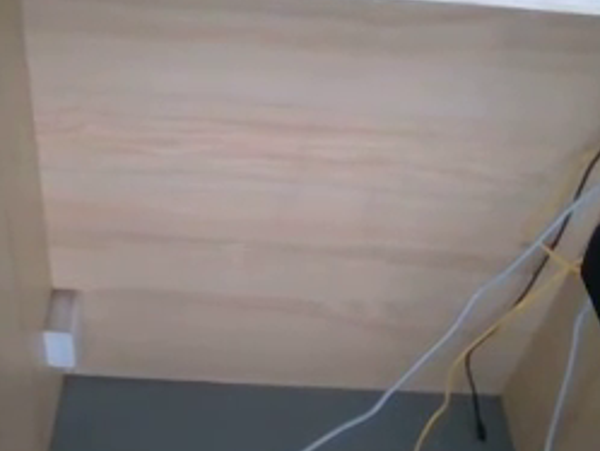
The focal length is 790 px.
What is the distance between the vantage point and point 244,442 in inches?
50.08

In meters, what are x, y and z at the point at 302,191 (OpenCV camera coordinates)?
(0.000, -0.042, 1.089)

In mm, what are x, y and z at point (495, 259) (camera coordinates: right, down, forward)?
(275, 51, 1198)

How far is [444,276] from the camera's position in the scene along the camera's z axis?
3.980ft

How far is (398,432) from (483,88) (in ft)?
1.949

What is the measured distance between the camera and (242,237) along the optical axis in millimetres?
1137

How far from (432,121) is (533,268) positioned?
0.306 metres

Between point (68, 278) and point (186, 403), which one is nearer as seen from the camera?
point (68, 278)

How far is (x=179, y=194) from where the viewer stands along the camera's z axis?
1.075m

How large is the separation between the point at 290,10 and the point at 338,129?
0.565 ft

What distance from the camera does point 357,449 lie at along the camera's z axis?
50.94 inches

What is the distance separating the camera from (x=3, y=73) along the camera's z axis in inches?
32.27

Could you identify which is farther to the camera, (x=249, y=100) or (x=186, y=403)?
(x=186, y=403)

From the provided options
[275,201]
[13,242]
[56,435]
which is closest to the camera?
[13,242]

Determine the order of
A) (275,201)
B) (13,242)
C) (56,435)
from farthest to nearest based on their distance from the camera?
(56,435), (275,201), (13,242)

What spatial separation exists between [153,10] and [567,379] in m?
0.766

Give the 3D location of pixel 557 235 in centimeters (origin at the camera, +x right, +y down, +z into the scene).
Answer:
(34.7, 1.6, 115.3)

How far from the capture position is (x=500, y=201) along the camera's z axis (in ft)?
3.692

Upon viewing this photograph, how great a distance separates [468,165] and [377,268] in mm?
211

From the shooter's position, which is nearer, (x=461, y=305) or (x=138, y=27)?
(x=138, y=27)

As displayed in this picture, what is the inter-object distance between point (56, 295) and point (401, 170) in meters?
0.522

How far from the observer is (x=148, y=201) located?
1080 mm

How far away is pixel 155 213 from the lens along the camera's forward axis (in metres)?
1.095
